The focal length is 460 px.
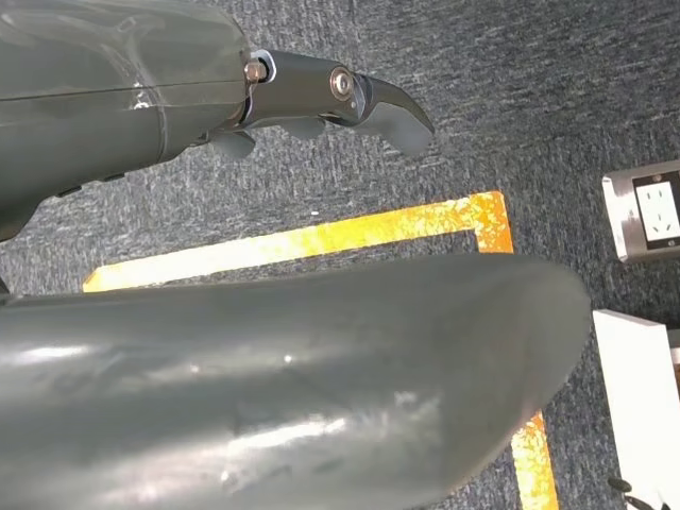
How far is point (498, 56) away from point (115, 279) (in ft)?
2.170

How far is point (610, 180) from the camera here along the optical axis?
59.0 centimetres

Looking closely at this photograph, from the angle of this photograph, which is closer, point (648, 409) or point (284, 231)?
point (648, 409)

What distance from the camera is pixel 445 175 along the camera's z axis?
630 mm

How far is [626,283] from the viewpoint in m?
0.590

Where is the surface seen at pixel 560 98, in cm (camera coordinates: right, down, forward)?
(27.9, -20.0, 60.4)

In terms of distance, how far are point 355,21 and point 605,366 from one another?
559mm

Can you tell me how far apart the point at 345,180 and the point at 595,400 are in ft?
1.396

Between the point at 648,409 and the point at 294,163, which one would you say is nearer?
the point at 648,409

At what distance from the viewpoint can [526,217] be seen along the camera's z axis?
61.1cm

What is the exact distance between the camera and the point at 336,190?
2.157 feet

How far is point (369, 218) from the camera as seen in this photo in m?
0.649

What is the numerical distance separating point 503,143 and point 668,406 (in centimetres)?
34.4

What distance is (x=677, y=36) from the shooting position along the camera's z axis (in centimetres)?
58.0

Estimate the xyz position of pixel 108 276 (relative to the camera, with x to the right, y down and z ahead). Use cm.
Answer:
(-38.3, 3.6, 72.8)

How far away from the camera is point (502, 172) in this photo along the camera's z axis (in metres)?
0.617

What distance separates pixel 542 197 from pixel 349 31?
35.1 cm

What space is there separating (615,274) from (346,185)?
357 mm

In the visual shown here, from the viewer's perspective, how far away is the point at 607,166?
23.37 inches

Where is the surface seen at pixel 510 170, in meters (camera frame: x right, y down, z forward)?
(0.220, -0.110, 0.614)
